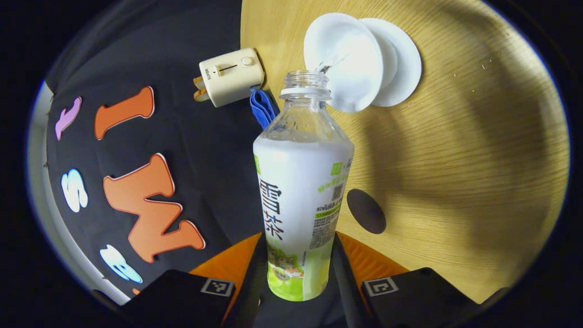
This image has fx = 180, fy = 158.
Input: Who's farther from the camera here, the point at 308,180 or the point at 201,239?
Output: the point at 201,239
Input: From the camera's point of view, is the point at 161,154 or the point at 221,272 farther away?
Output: the point at 161,154
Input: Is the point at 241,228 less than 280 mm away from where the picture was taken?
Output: no
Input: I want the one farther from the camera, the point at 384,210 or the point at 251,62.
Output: the point at 251,62
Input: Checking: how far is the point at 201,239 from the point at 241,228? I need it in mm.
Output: ~154 mm
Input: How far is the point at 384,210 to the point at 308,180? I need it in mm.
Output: ~238 mm
